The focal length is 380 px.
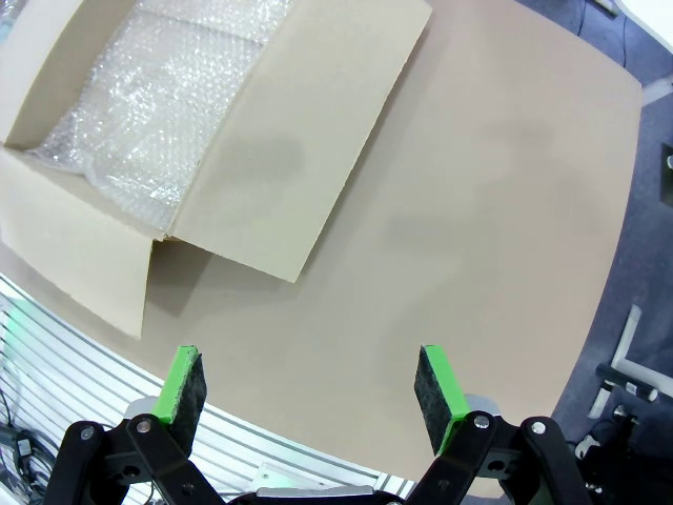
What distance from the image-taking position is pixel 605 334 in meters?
1.192

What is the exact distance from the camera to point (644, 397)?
35.76 inches

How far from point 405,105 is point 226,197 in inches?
8.23

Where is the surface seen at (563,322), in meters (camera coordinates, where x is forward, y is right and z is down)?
(0.376, 0.255, 0.070)

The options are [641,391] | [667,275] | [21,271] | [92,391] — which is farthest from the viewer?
[667,275]

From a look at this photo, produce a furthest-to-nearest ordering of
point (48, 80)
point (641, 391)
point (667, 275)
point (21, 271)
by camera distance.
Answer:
point (667, 275), point (641, 391), point (21, 271), point (48, 80)

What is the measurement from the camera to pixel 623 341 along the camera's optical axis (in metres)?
1.165

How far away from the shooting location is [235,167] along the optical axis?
0.990ft

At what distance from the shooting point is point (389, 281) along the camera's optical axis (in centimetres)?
37.9

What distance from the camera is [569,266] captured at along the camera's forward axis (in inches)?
14.73

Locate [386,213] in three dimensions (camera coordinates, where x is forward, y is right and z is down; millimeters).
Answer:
(378, 49, -47)

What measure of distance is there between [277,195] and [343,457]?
0.944 ft

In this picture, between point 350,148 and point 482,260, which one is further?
point 482,260

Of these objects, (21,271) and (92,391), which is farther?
(92,391)

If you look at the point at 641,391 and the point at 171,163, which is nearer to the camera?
the point at 171,163

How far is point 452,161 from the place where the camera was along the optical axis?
0.375 metres

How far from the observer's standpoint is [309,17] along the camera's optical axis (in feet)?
0.965

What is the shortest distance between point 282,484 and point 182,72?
606mm

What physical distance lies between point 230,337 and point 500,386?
0.974 feet

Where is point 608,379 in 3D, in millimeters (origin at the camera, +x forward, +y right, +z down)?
(1131, 1020, 448)

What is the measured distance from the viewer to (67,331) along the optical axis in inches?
21.36

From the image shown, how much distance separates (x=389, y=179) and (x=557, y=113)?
22.4 centimetres

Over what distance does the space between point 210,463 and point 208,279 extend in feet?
1.185
